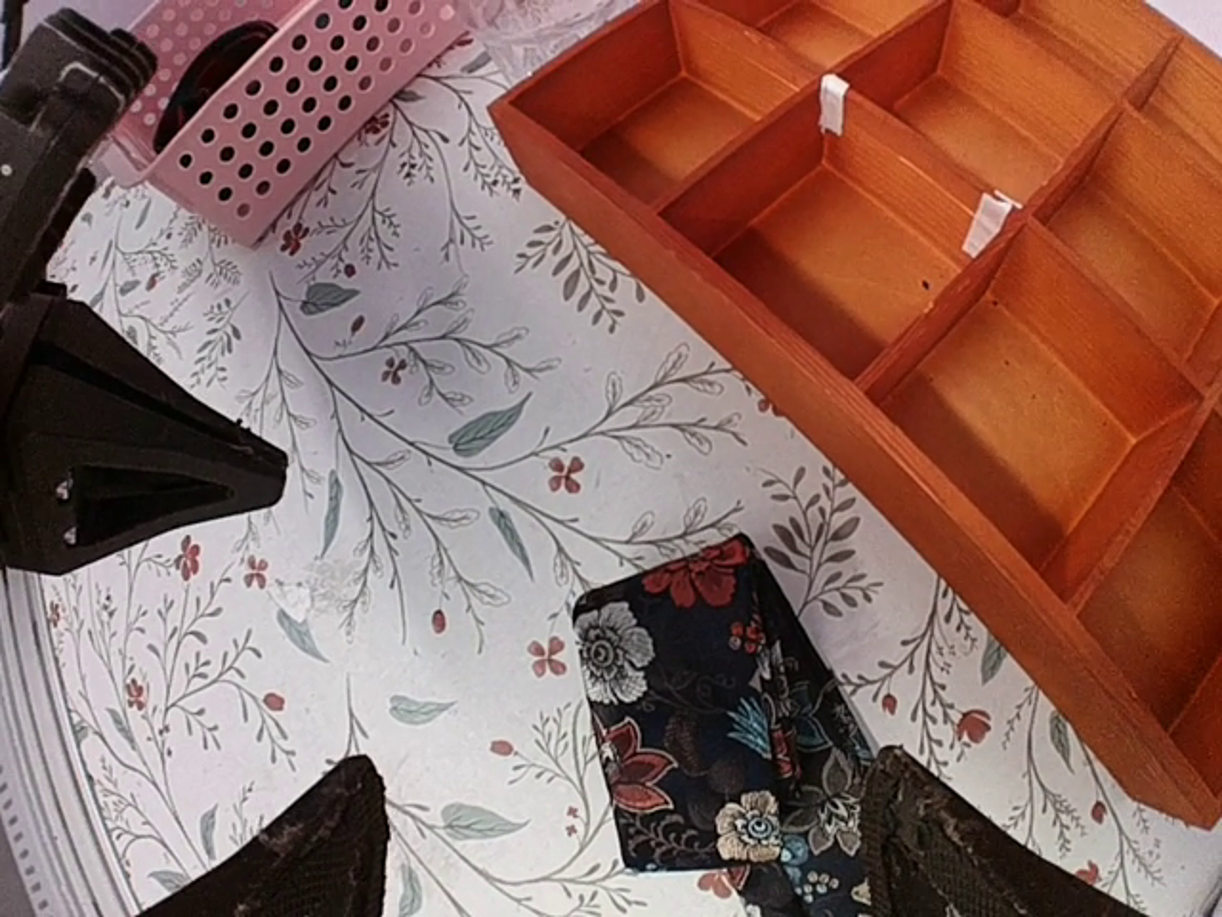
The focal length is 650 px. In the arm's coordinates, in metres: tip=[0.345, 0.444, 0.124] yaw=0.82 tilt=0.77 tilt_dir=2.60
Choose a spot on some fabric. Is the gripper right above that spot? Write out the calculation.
Fabric: at (736, 755)
Going straight down, the gripper lands at: (672, 738)
Error right in the picture ≈ 0.015 m
Error up in the picture ≈ -0.005 m
Picture right, in the arm's axes = (cos(yaw), sin(yaw)) = (cos(0.82), sin(0.82)) = (0.682, 0.731)
Picture up, in the arm's axes = (-sin(yaw), cos(yaw)) = (-0.731, 0.682)
Move = error right × picture right + error up × picture up = 0.015 × (0.682, 0.731) + (-0.005) × (-0.731, 0.682) = (0.014, 0.008) m
Goal = tip + move = (0.345, 0.444) + (0.014, 0.008) = (0.359, 0.452) m
Length of the move = √(0.014² + 0.008²) = 0.016 m
Lined up (within 0.02 m)? 0.016 < 0.02, so yes
